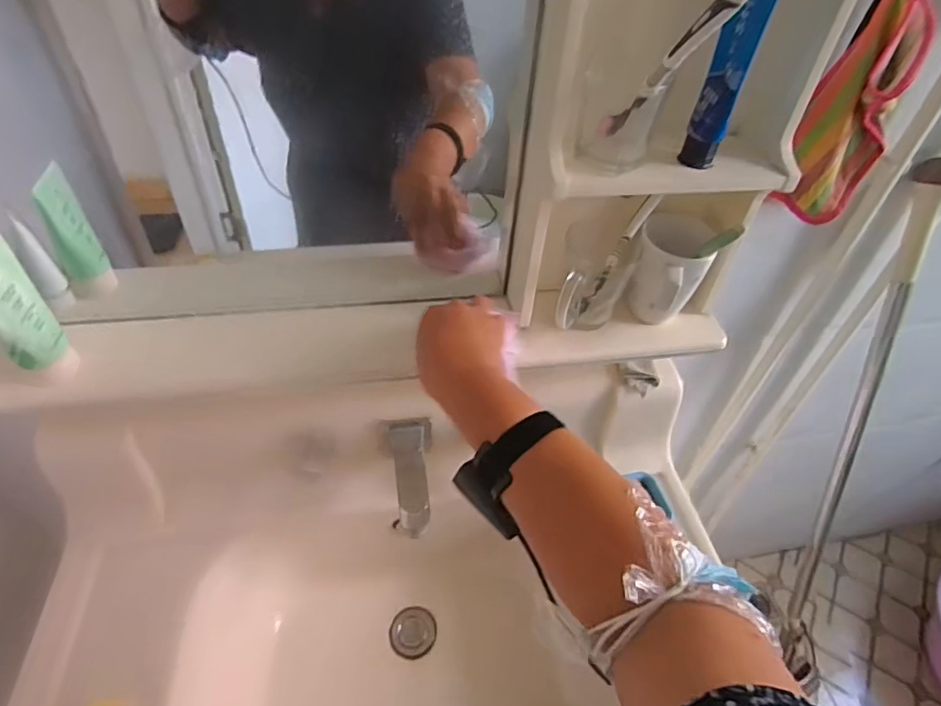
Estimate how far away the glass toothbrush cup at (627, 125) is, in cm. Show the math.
Endpoints: (585, 161), (671, 80)
True size ≈ 10.5 cm
Size in pixels = √((671 − 585)² + (161 − 80)²) = 118 px
Focal length ≈ 540 px
Depth = focal length × true size ÷ size in pixels = 540 × 10.5 ÷ 118 = 48.1 cm
